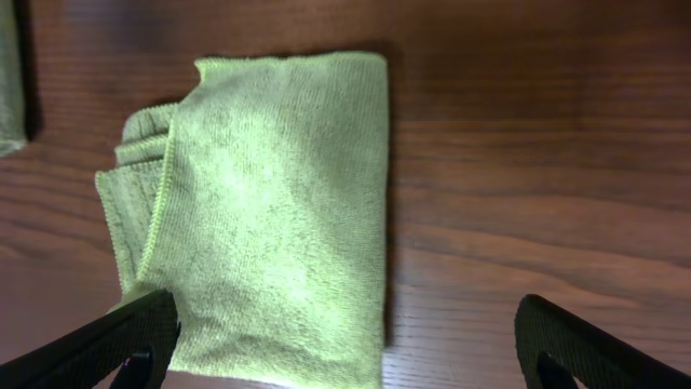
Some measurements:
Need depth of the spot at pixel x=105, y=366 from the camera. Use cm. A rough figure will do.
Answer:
Around 7 centimeters.
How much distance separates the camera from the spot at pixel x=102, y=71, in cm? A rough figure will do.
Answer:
Around 22 centimeters.
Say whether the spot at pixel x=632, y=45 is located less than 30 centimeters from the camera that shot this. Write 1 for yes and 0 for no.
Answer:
1
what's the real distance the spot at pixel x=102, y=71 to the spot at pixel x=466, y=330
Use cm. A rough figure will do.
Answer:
Around 27 centimeters.
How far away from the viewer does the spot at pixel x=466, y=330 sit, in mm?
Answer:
Around 182 millimeters.
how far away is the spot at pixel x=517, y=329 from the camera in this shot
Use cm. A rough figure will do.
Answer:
Around 9 centimeters.
